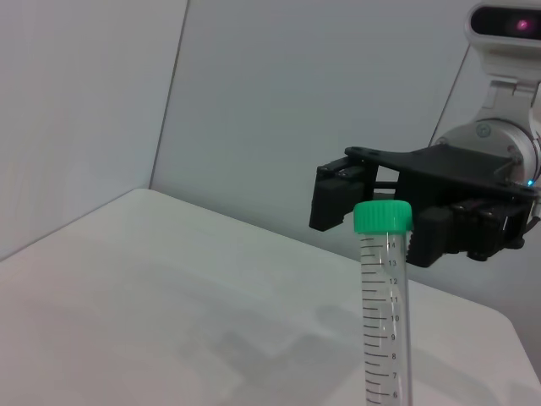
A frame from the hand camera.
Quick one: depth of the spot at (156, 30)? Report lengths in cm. approximately 64.7 centimeters
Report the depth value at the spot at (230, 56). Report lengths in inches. approximately 28.7 inches
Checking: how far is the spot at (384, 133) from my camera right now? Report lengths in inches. approximately 28.2 inches
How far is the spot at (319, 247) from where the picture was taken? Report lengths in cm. approximately 78.0 centimeters
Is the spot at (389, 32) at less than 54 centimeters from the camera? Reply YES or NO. NO
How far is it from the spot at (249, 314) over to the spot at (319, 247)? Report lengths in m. approximately 0.268 meters
